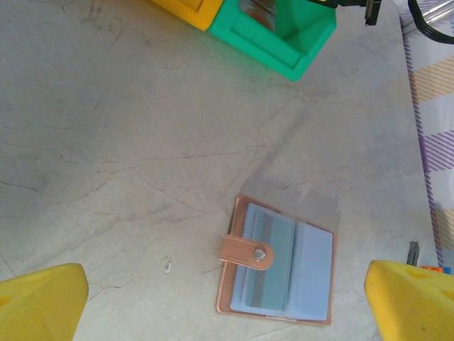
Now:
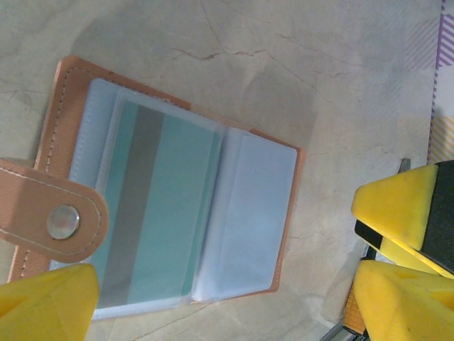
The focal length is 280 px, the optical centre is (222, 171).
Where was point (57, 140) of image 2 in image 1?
[237, 228]
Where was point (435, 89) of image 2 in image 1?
[430, 188]
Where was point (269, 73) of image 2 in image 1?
[312, 192]
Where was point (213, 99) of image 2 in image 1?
[288, 207]
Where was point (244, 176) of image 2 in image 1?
[306, 247]
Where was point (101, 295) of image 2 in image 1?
[252, 298]
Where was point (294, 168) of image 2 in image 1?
[332, 244]
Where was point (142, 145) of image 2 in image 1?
[265, 230]
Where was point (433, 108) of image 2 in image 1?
[433, 202]
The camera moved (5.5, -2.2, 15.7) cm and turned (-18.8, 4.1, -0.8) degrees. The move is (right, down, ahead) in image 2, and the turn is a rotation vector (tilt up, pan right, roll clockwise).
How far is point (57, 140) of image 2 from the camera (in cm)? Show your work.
In image 1: (237, 228)
Lens distortion: small
Corrected for the turn = (237, 228) rotated by (18.8, -4.1, 0.8) degrees = (217, 135)
Disparity in x = 217 - 57 = 160 px
Pixels from centre = 217 - 222 = -5 px
Depth = (focal length * move right - pixels from centre * move ahead) / disparity = (280 * 5.5 - (-5) * 15.7) / 160 = (1540 - (-78.5)) / 160 = 1618.5 / 160 = 10.1 cm
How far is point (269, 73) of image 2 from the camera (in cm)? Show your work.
In image 1: (312, 192)
Lens distortion: small
Corrected for the turn = (312, 192) rotated by (18.8, -4.1, 0.8) degrees = (293, 100)
Disparity in y = 100 - 73 = 27 px
Pixels from centre = 100 - 171 = -71 px
Depth = (focal length * move down - pixels from centre * move ahead) / disparity = (280 * (-2.2) - (-71) * 15.7) / 27 = (-616 - (-1114.7)) / 27 = 498.7 / 27 = 18.5 cm
